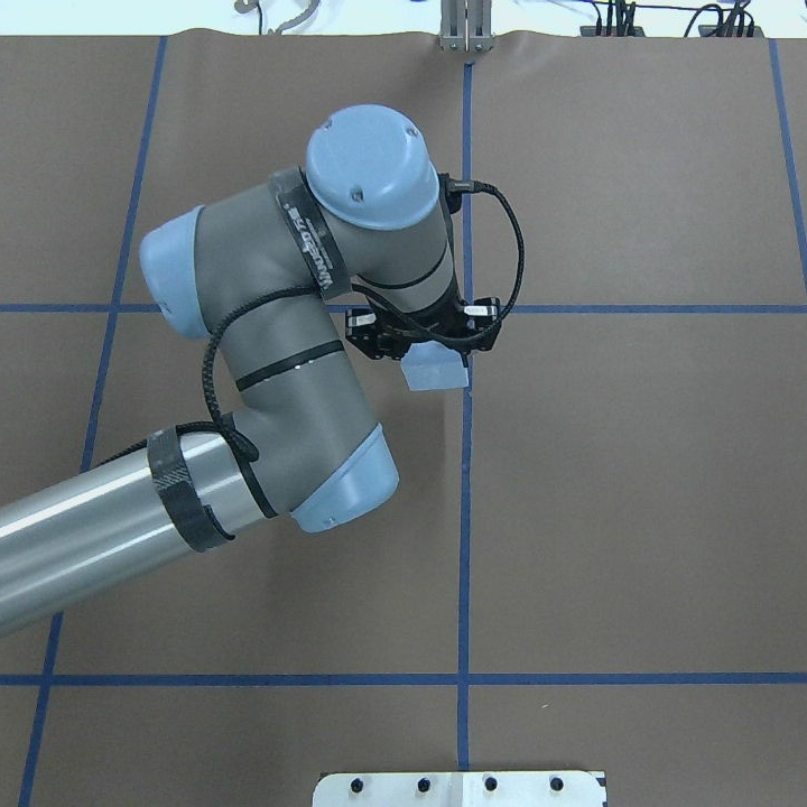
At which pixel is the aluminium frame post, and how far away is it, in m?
(465, 25), 0.992 m
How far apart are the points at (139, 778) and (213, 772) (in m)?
0.066
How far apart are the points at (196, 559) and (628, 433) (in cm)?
46.8
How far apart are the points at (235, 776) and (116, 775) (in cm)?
11.1
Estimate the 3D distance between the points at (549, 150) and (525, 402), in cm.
33.9
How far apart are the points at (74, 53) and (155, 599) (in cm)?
72.7
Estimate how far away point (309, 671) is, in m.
0.760
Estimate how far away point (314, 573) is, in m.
0.791
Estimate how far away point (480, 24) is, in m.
0.997
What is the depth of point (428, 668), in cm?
76.2
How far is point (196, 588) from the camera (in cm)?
78.7
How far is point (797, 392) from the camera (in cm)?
86.4
